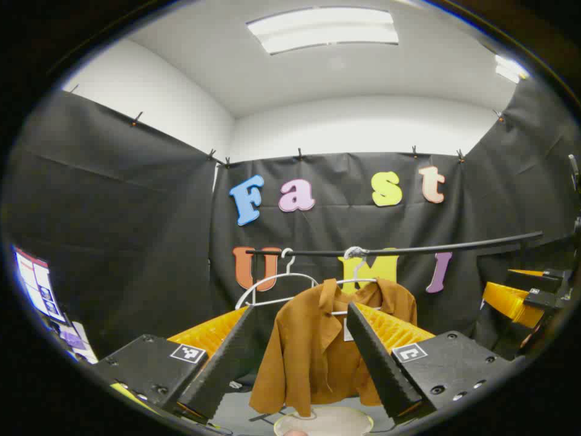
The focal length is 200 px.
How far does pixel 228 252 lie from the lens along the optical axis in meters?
1.126

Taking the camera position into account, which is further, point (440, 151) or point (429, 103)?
point (429, 103)

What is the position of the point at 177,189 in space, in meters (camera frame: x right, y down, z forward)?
(-0.673, -0.190, 0.997)

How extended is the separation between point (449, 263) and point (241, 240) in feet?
4.017

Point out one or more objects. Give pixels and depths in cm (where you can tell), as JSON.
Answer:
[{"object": "rust-brown short-sleeved shirt", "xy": [315, 351], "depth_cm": 36.1}, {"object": "thin white wire hanger", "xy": [357, 254]}, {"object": "laundry hamper", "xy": [324, 421]}, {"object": "black horizontal rail", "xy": [399, 249]}]

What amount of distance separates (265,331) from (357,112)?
2.356 metres

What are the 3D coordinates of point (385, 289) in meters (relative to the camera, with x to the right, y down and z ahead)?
(0.216, 0.188, 0.380)

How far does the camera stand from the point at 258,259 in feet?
3.495

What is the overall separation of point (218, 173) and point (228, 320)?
54.56 inches

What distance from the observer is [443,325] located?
661 millimetres

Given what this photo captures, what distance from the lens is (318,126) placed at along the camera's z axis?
1.845m

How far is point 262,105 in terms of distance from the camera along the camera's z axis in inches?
86.03

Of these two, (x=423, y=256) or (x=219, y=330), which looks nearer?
(x=219, y=330)

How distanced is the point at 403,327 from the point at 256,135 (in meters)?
2.413

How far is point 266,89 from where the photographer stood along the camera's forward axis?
190.3cm

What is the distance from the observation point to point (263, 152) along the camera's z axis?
199.5 cm

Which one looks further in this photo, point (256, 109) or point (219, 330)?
point (256, 109)

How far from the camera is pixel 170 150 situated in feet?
3.225
